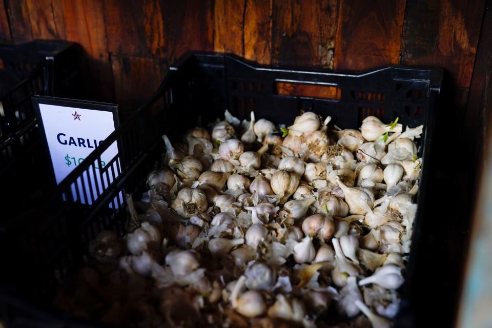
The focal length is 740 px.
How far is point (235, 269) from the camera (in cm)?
104.4
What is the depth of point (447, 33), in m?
1.231
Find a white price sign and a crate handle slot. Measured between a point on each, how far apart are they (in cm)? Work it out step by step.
White price sign: at (79, 140), depth ≈ 122.1 cm
Crate handle slot: at (307, 89), depth ≈ 136.6 cm
Gap across the image ≈ 39.9 cm
Depth gap = 136.6 - 122.1 = 14.5 cm
Distance = √(gap across the image² + depth gap²) = √(39.9² + 14.5²) = 42.5 cm
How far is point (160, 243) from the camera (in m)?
1.090
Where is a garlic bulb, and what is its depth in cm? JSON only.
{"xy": [342, 266], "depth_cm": 103.8}
